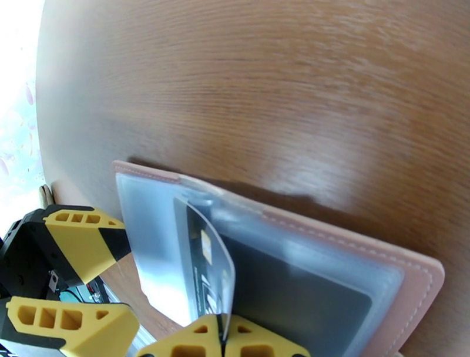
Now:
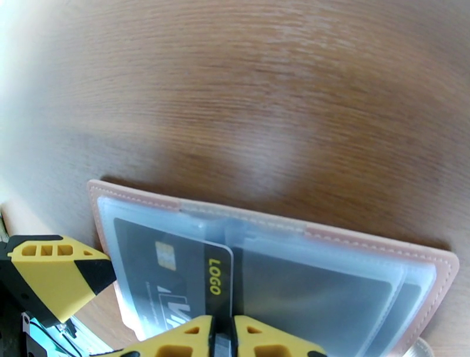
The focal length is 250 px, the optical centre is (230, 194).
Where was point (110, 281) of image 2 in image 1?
[128, 249]
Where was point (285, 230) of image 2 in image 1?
[245, 205]
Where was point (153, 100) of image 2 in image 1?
[151, 92]
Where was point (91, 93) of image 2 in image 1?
[113, 87]
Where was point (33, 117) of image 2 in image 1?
[75, 107]
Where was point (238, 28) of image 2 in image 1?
[202, 25]
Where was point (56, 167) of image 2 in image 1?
[92, 149]
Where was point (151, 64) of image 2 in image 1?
[149, 63]
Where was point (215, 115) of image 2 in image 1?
[190, 101]
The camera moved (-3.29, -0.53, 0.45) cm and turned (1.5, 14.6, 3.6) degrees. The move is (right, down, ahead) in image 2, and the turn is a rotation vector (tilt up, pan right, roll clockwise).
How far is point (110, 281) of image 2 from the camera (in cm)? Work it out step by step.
Match in image 1: (128, 249)
Lens distortion: too large to triangulate
Estimated depth ~ 12.2 cm
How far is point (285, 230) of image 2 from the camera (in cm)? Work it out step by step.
Match in image 1: (245, 205)
Lens distortion: small
With the camera's turn undone = (245, 205) rotated by (-1.5, -14.6, -3.6) degrees = (182, 213)
Parallax in x = 182 - 285 = -103 px
Pixels from centre = 182 - 230 = -48 px
Depth = (focal length * move right - pixels from centre * move ahead) / parallax = (250 * (-3.29) - (-48) * 0.45) / (-103) = (-822.5 - (-21.6)) / (-103) = -800.9 / (-103) = 7.8 cm
